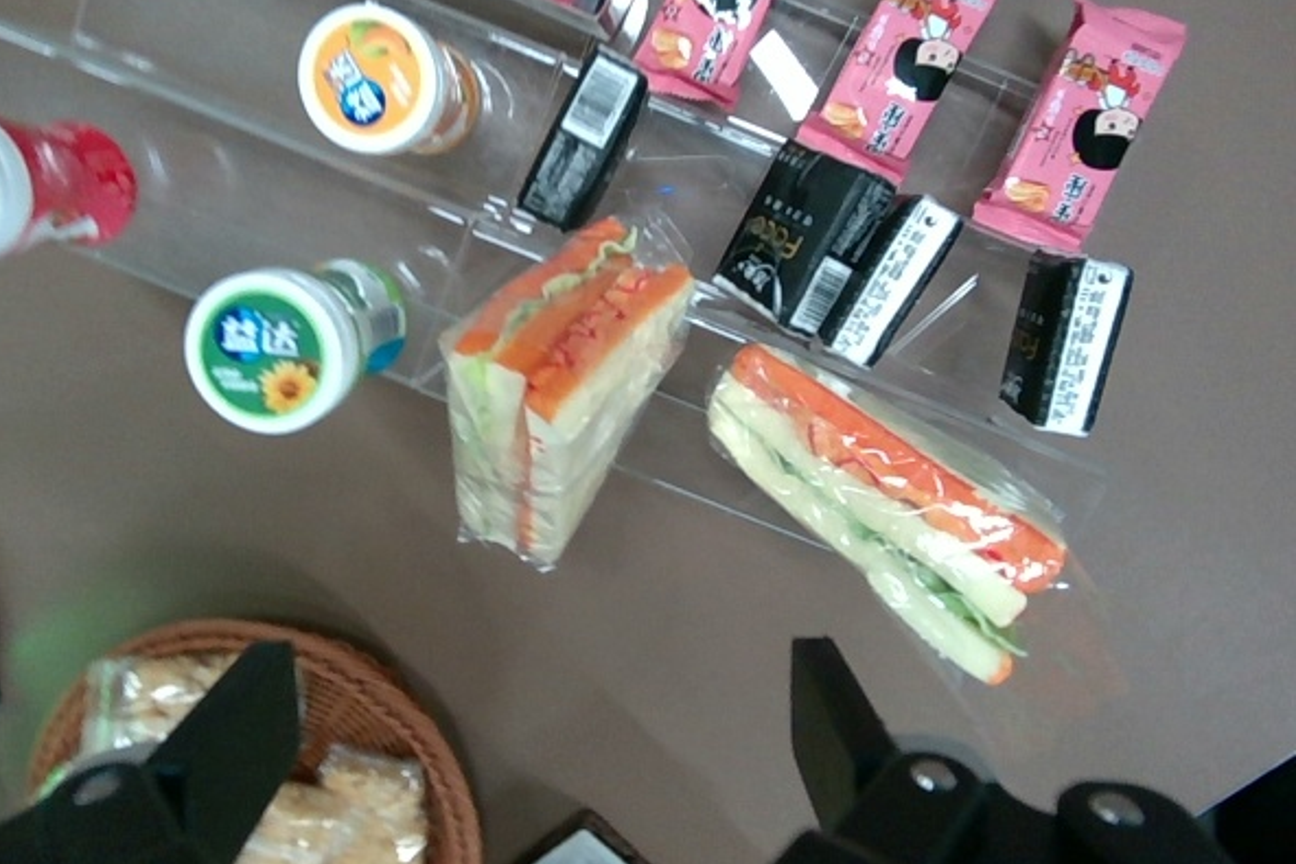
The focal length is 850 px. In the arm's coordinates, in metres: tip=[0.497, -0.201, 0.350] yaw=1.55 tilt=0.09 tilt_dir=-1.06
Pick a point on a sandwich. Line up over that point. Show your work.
Sandwich: at (894, 510)
Spot straight below the gripper: (612, 436)
Error right in the picture ~ 0.098 m
Error up in the picture ~ -0.025 m
Picture right, in the arm's axes = (cos(yaw), sin(yaw)) = (cos(1.55), sin(1.55)) = (0.021, 1.000)
Picture up, in the arm's axes = (-sin(yaw), cos(yaw)) = (-1.000, 0.021)
Move = error right * picture right + error up * picture up = 0.098 * (0.021, 1.000) + (-0.025) * (-1.000, 0.021) = (0.027, 0.097) m
New position = tip + move = (0.497, -0.201) + (0.027, 0.097) = (0.524, -0.104) m
Length of the move = sqrt(0.027**2 + 0.097**2) = 0.101 m
Lined up before moving (within 0.02 m)? 0.101 >= 0.02, so no
